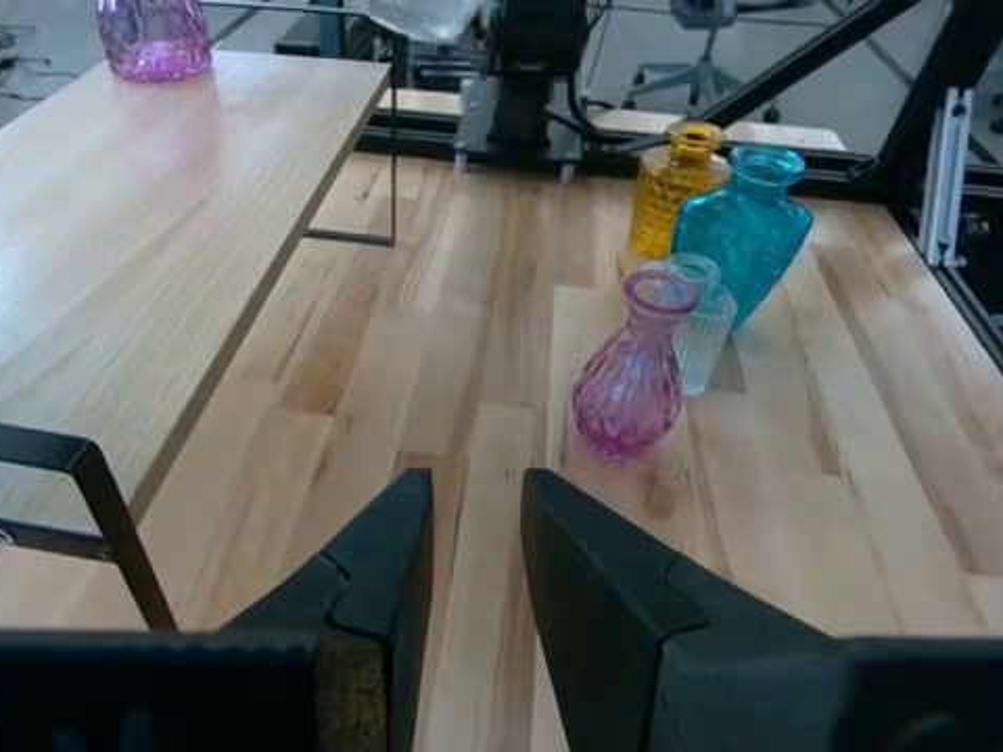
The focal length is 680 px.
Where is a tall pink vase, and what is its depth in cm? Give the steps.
Location: (172, 53)
Edge pixels: (103, 40), (207, 40)
Span in the image = 207 - 103 = 104 px
True span: about 6.5 cm
Depth = focal length * true span / span in the image = 680 * 6.5 / 104 = 42.5 cm
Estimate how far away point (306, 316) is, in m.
0.500
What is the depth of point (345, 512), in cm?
37.3
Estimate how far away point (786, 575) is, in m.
0.351
